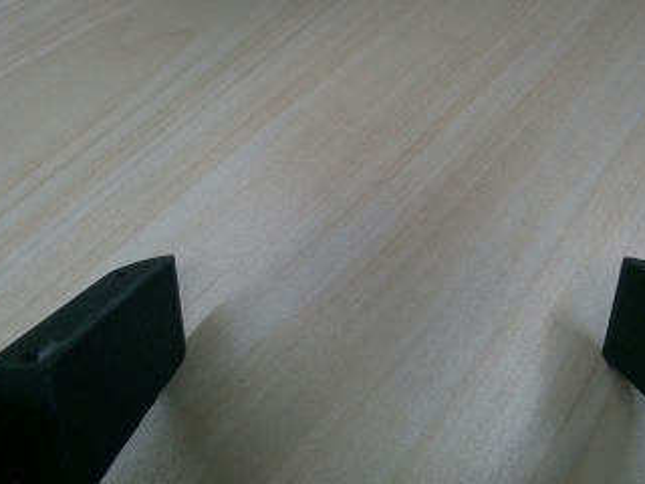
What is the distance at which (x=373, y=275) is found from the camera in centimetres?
10.5

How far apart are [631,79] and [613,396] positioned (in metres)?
0.099

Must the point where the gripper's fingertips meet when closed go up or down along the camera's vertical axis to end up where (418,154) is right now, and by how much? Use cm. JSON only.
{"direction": "up", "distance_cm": 3.2}

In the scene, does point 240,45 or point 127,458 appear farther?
point 240,45

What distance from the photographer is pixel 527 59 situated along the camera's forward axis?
0.441 ft

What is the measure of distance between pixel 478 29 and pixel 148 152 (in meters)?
0.112

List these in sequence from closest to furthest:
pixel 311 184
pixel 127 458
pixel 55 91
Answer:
1. pixel 127 458
2. pixel 311 184
3. pixel 55 91

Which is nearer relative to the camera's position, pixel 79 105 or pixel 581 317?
pixel 581 317

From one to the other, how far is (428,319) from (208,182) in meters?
0.067

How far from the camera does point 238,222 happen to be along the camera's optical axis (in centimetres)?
11.3

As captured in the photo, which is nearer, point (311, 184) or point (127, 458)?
point (127, 458)

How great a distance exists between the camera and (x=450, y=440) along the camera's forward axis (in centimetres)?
8.8

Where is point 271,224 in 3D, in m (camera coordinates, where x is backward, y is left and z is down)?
(-0.113, 0.013, -0.004)

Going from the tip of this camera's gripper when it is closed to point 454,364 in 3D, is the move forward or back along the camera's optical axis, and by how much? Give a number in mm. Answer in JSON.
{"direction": "back", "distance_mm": 18}

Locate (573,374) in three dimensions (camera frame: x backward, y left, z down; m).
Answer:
(-0.092, -0.055, 0.029)

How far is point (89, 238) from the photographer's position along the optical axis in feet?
0.374

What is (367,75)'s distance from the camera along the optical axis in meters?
0.134

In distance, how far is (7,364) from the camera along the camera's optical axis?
0.055 metres

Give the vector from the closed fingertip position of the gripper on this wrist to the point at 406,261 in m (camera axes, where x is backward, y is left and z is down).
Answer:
(0.006, -0.002, -0.003)

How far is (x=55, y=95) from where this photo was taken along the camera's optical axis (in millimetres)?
137

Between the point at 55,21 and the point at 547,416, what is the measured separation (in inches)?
7.37

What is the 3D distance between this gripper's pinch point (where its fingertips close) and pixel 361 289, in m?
0.013

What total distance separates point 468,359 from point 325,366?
3.2 centimetres

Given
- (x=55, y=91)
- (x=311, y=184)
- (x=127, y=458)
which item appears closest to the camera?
(x=127, y=458)

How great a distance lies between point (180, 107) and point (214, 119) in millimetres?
12

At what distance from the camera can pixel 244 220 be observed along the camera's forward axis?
0.373ft

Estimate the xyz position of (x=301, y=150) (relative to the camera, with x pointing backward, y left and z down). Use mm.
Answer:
(-123, 6, -26)
